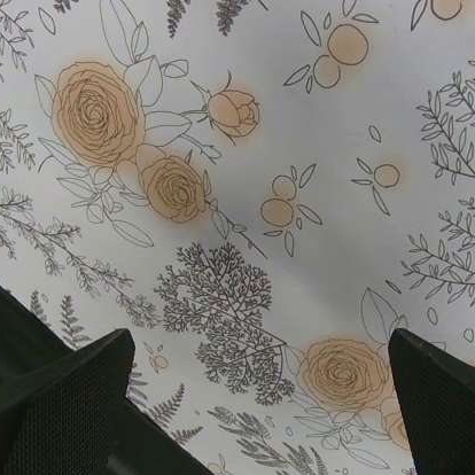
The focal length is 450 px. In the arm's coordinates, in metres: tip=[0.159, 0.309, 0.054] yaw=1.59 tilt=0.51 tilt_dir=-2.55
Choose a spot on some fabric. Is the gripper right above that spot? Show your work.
Fabric: pixel (267, 184)
Where the gripper would land: (290, 286)
Error right in the image ≈ -0.009 m
Error up in the image ≈ 0.042 m
Image right, in the arm's axes = (cos(yaw), sin(yaw)) = (cos(1.59), sin(1.59)) = (-0.019, 1.000)
Image up, in the arm's axes = (-sin(yaw), cos(yaw)) = (-1.000, -0.019)
Move = error right × image right + error up × image up = -0.009 × (-0.019, 1.000) + 0.042 × (-1.000, -0.019) = (-0.042, -0.010) m
Goal = tip + move = (0.159, 0.309) + (-0.042, -0.010) = (0.117, 0.299) m
Distance to move = √((-0.042)² + (-0.010)²) = 0.043 m
Lined up (within 0.02 m)? 0.043 ≥ 0.02, so no
